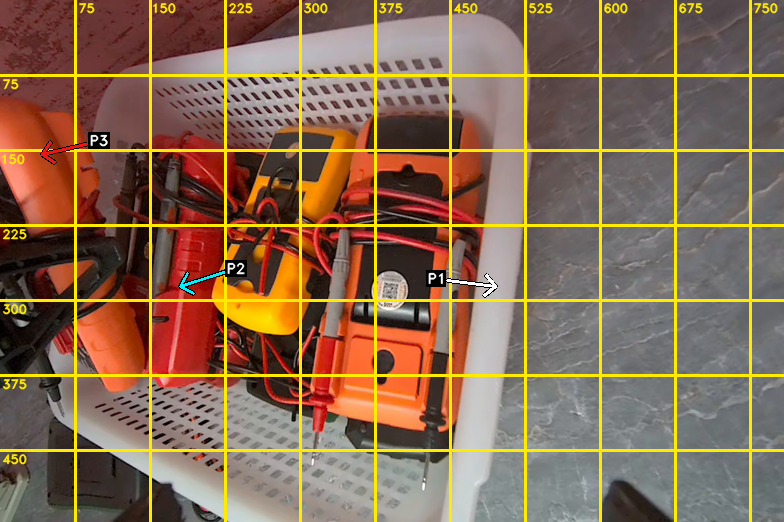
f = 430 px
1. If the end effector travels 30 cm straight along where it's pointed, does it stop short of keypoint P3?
no
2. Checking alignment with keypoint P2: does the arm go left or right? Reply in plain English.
Left, I think.
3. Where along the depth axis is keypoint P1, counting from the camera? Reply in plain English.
Depth: 18.9 cm.
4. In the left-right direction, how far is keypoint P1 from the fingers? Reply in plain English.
That's 4.7 cm to the right.
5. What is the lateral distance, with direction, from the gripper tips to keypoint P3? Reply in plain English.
Roughly 19.1 cm to the left.
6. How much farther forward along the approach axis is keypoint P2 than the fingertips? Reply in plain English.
20.2 cm from the fingertips.
